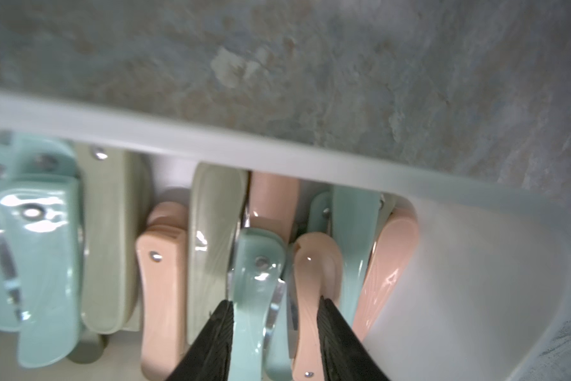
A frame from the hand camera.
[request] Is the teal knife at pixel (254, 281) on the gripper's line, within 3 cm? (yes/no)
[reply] Yes.
